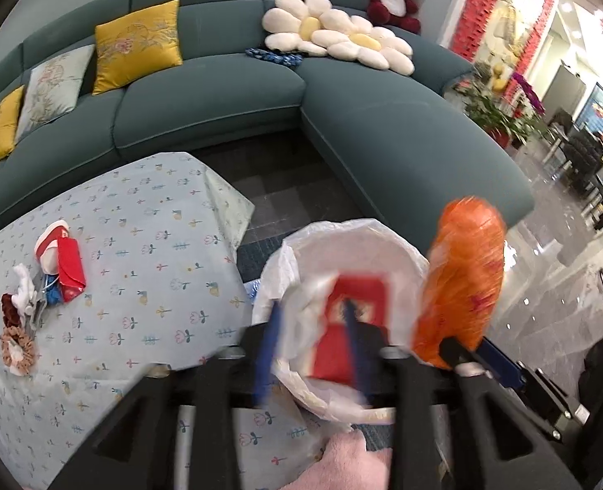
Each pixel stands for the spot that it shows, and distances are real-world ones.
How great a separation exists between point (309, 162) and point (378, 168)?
0.586 metres

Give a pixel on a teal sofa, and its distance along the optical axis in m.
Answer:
(352,108), 0.677 m

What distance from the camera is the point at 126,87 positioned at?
0.734 meters

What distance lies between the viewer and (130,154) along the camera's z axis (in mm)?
664

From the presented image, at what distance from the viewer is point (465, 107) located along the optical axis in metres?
1.227

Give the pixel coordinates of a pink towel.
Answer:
[332, 474]

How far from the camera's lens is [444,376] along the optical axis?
2.64 inches

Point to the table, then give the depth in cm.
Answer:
(147, 235), 32.1 cm

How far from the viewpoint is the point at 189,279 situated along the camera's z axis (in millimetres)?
296

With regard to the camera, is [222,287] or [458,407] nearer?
[458,407]

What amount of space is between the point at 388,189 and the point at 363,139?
166 millimetres

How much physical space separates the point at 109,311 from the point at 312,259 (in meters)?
0.288

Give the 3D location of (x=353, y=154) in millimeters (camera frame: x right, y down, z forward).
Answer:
(138, -242, 641)

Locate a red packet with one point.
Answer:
(67, 268)

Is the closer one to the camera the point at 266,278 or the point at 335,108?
the point at 266,278

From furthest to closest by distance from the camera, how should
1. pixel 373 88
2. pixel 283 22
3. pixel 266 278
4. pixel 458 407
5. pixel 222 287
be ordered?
pixel 283 22
pixel 373 88
pixel 222 287
pixel 266 278
pixel 458 407

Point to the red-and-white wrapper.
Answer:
[333,350]

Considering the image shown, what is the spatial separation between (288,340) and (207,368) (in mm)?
184

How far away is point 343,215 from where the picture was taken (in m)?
0.968

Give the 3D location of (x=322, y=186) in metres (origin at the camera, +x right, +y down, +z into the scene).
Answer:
(0.085, -0.245, 1.039)

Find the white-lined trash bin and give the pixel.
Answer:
[365,235]

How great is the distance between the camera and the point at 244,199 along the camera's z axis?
0.580 m

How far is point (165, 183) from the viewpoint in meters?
0.378
